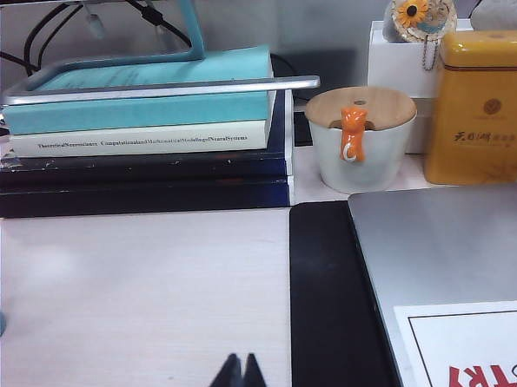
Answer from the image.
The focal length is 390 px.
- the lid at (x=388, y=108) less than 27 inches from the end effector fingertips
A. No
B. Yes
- B
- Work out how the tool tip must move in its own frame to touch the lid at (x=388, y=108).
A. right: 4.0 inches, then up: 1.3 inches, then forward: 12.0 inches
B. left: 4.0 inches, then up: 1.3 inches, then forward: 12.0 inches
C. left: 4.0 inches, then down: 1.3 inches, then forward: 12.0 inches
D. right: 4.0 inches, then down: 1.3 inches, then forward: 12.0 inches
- D
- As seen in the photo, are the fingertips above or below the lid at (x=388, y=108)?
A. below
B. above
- A
